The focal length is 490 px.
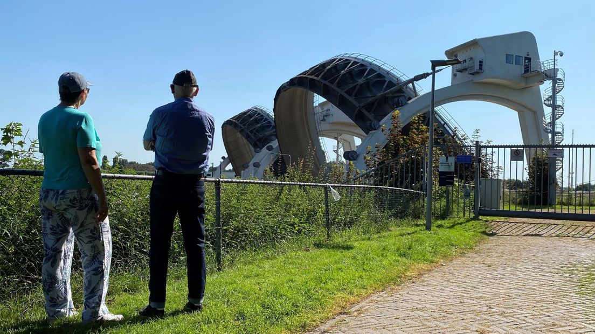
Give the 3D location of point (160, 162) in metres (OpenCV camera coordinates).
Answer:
(-1.15, -0.03, 4.09)

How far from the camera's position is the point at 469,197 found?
15695 mm

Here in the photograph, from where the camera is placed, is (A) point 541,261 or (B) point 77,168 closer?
(B) point 77,168

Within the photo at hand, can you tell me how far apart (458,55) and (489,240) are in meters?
39.0

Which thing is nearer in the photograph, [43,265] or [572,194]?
[43,265]

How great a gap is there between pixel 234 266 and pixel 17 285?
2.57 m

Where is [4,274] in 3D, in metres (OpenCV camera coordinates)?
(-2.59, 0.95, 4.30)

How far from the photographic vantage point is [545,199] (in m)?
18.5

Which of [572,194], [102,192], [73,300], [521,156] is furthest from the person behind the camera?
[572,194]

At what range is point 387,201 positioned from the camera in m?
12.9

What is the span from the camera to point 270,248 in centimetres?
750

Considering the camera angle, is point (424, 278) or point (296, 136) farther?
point (296, 136)

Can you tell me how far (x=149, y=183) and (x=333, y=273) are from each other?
2.46m

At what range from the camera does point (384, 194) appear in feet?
42.0

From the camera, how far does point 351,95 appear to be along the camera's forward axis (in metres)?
40.1

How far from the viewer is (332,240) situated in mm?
8852

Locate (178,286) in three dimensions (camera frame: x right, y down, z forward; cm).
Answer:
(-126, 127, 517)

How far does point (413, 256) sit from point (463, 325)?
138 inches

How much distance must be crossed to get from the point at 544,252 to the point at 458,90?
121 feet

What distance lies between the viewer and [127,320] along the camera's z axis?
12.9 feet

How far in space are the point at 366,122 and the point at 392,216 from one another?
26823mm

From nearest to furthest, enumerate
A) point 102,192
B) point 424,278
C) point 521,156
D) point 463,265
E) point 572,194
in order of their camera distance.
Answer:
1. point 102,192
2. point 424,278
3. point 463,265
4. point 521,156
5. point 572,194

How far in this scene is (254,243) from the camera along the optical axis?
7.38 metres
